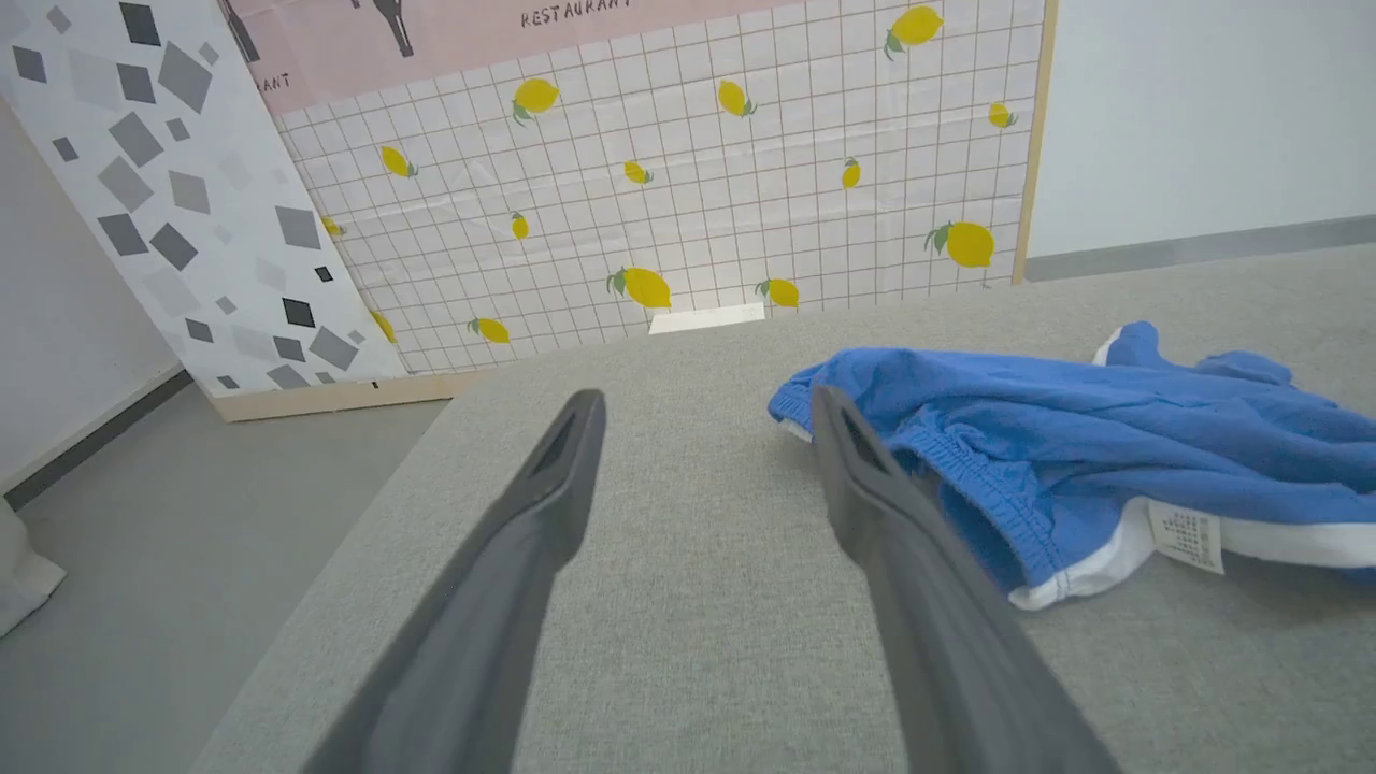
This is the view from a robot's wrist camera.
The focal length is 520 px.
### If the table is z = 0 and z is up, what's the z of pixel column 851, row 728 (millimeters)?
approx. 0 mm

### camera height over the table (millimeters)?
approx. 235 mm

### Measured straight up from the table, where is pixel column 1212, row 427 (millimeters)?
approx. 54 mm

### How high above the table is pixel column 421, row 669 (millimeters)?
approx. 183 mm

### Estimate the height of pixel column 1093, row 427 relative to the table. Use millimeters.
approx. 59 mm

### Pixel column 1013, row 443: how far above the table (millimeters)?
approx. 51 mm

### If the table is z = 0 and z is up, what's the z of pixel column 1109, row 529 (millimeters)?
approx. 27 mm

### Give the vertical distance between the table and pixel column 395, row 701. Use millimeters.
approx. 184 mm

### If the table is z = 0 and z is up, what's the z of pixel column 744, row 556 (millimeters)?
approx. 0 mm

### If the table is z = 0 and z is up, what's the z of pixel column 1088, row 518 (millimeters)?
approx. 32 mm

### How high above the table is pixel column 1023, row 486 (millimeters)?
approx. 43 mm

